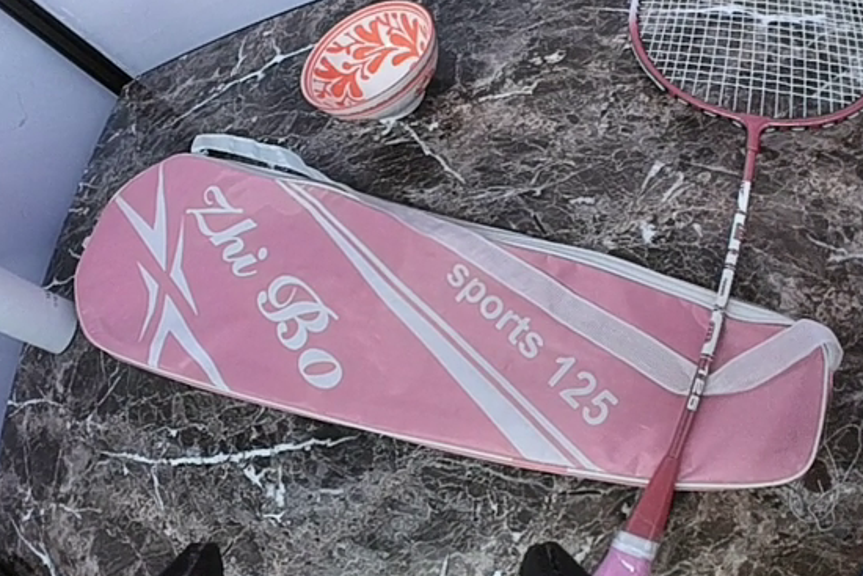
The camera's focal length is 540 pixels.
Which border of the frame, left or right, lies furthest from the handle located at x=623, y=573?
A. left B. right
A
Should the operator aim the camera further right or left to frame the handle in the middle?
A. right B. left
A
